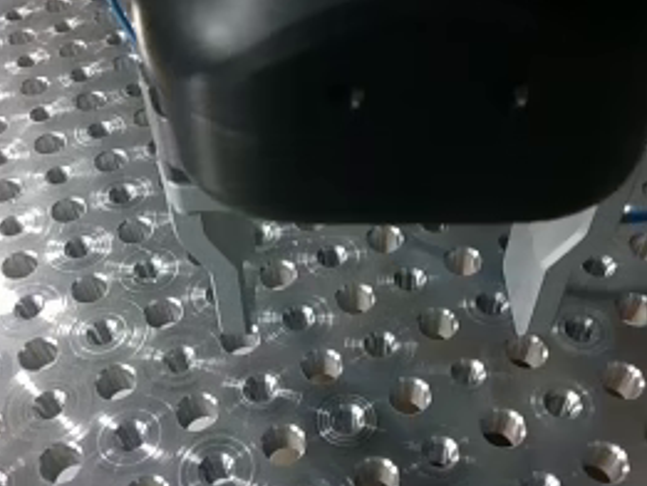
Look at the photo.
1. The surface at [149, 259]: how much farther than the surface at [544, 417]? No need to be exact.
Roughly 3 centimetres
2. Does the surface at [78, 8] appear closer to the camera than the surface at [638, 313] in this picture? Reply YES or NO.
NO
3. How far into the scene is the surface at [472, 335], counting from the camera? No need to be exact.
Roughly 17 centimetres
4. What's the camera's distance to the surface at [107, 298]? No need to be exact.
Roughly 18 centimetres
